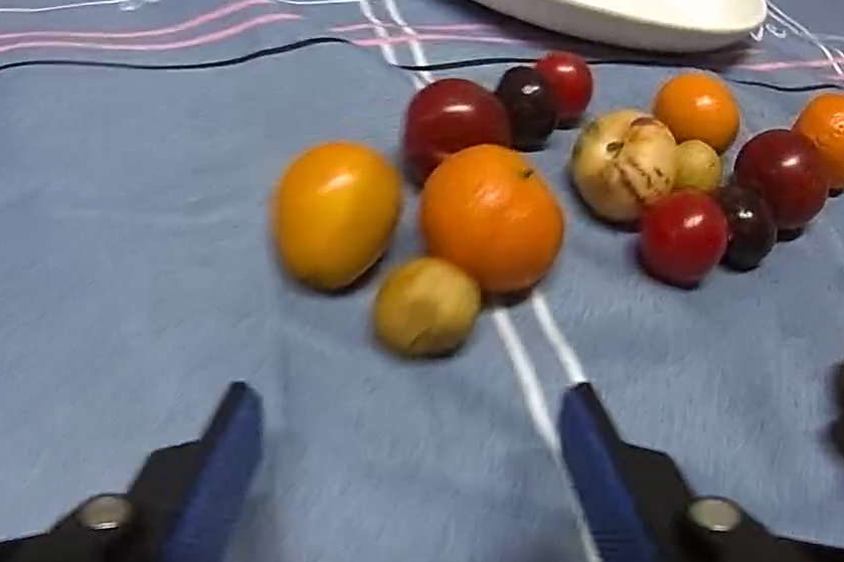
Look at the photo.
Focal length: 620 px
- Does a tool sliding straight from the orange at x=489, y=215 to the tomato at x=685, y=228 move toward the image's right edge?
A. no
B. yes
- B.
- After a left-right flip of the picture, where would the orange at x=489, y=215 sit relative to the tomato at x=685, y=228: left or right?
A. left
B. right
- B.
